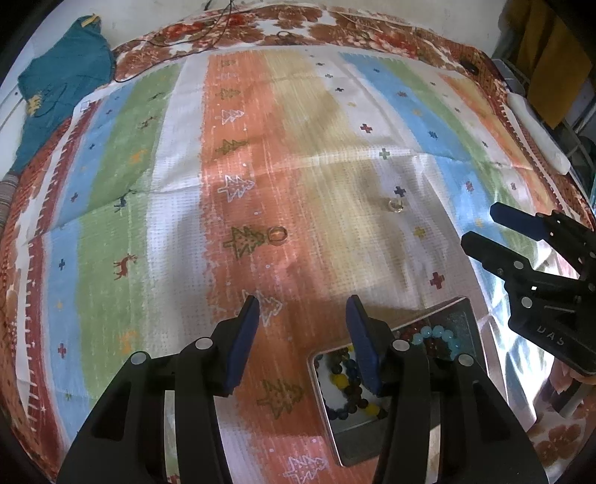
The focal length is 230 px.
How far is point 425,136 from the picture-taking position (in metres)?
0.313

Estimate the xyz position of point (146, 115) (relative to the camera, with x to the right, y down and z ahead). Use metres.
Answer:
(-0.266, -0.221, 0.276)

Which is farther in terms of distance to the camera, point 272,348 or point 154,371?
point 272,348

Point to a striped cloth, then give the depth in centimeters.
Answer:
[179,209], 22.2 centimeters

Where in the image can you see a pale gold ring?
(396,205)

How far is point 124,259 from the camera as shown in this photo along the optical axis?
0.193m

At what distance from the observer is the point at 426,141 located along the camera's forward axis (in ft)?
1.005

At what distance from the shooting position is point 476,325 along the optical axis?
0.140m

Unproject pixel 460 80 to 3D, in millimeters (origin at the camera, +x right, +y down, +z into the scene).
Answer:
(547, -568, 485)

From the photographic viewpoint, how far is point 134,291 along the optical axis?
183 millimetres

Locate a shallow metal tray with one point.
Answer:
(358,447)

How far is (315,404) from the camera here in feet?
0.543

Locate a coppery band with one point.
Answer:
(278,235)

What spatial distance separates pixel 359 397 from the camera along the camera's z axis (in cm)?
17.0

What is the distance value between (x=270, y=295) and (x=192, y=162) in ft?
0.615

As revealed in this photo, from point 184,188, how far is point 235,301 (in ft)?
0.468

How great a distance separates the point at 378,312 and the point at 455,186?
0.224 m

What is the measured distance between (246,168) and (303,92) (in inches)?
7.52

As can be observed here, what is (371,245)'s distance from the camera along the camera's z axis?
0.231 m

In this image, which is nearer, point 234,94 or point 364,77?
point 234,94

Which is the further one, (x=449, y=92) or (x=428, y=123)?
(x=449, y=92)
